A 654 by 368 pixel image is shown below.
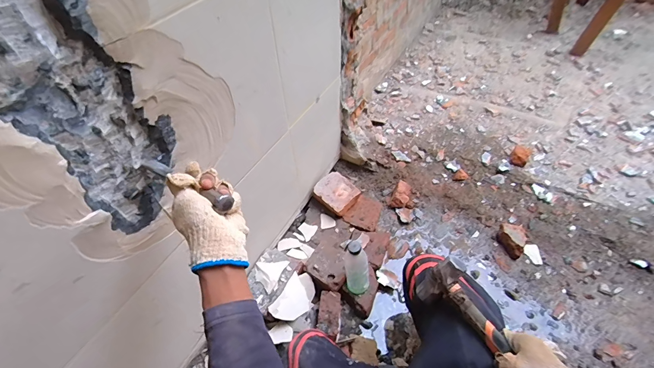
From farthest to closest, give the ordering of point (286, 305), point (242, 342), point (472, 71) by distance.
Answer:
point (472, 71)
point (286, 305)
point (242, 342)

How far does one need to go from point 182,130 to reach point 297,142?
352 millimetres

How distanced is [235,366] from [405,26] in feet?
5.33

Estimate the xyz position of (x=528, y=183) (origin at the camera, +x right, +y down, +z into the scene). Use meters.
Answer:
(0.644, -0.001, 1.040)

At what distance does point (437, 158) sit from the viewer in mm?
1132

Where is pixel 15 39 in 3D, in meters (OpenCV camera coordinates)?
(-0.285, -0.132, 0.298)

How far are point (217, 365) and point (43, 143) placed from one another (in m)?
0.29

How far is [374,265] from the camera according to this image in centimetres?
90.0

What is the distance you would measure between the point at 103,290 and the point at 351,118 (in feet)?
2.62

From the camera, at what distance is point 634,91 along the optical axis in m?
1.32

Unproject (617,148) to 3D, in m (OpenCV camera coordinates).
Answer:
(1.006, -0.123, 1.130)

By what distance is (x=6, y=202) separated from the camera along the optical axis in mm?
322

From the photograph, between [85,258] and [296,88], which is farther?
[296,88]

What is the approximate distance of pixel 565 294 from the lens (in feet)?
2.79

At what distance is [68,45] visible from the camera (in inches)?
13.24

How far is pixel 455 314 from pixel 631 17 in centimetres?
198.1

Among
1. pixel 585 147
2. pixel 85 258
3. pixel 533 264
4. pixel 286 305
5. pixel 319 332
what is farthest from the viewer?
pixel 585 147

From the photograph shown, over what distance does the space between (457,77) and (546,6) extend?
75.4cm

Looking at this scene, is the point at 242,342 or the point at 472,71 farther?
the point at 472,71

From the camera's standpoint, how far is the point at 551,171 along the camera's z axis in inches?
42.10

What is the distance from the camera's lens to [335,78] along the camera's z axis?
88.4 cm

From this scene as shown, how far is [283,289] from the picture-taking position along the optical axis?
791mm

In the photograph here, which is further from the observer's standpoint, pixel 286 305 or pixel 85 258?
pixel 286 305
